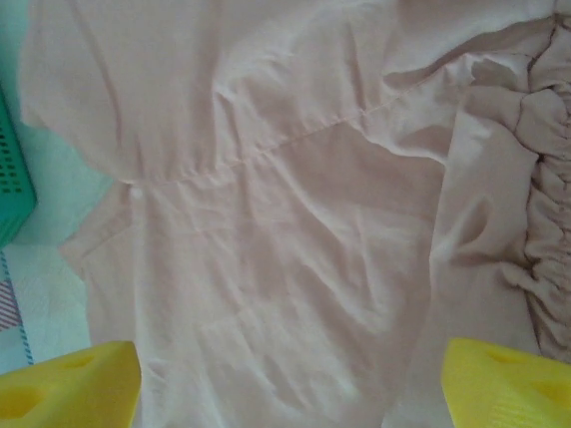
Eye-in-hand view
Quick sanity check: the gathered waistband located at (x=567, y=172) more than 6 centimetres out from the camera? Reply YES or NO.
YES
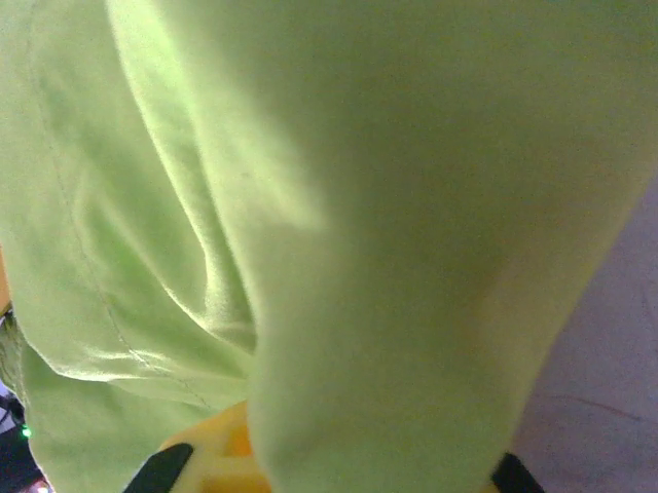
Quick sanity check: point (x=218, y=444) more than 10 centimetres out from the camera? Reply YES or NO.
NO
